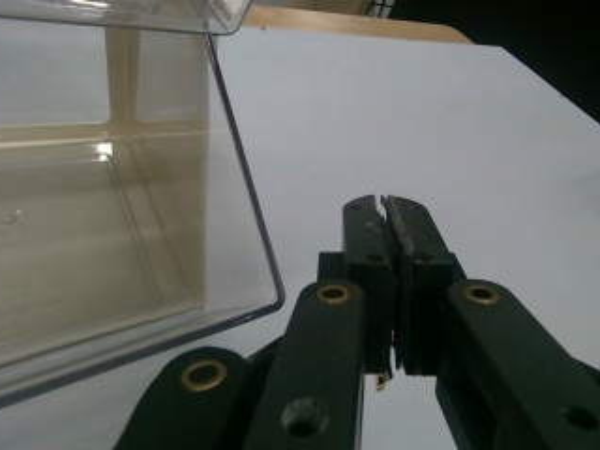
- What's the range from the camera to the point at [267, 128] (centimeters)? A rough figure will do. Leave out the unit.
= 31
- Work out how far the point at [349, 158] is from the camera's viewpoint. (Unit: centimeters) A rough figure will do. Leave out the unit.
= 31
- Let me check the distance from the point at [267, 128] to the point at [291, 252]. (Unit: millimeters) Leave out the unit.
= 118
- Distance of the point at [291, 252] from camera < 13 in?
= Yes.
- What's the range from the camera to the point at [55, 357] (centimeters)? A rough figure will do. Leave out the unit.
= 16
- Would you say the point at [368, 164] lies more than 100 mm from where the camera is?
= Yes.
